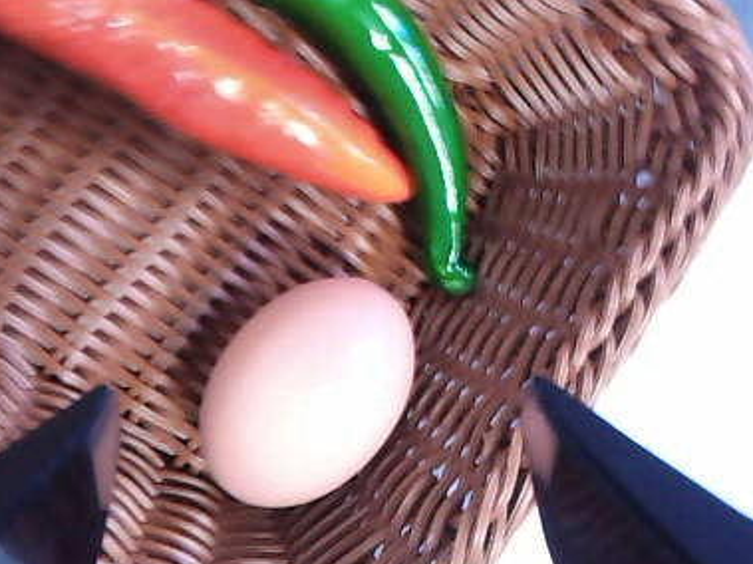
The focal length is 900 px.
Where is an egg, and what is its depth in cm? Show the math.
Position in the image: (306, 388)
Edge pixels: (227, 491), (386, 293)
Size in the image = √((386 − 227)² + (491 − 293)²) = 254 px
Actual size ≈ 5.9 cm
Depth = focal length × actual size / size in the image = 900 × 5.9 / 254 = 20.9 cm
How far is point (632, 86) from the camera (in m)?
0.23
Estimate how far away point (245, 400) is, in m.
0.21
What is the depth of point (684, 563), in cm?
8.0
